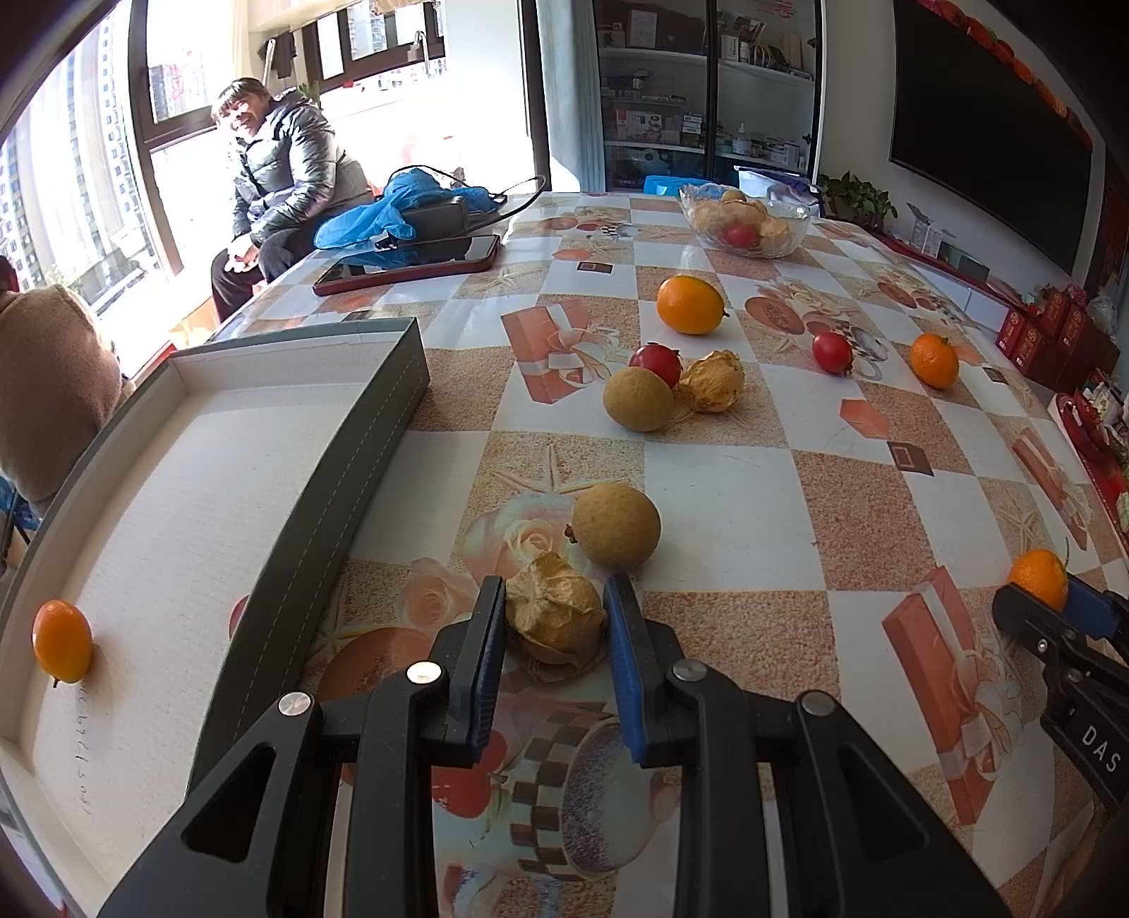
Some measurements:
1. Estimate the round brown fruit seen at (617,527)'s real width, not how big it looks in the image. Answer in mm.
27 mm
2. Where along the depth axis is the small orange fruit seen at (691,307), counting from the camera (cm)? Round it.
21 cm
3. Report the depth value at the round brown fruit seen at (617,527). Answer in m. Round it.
0.12 m
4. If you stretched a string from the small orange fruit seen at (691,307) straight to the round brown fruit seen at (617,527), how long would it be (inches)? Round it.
6 in
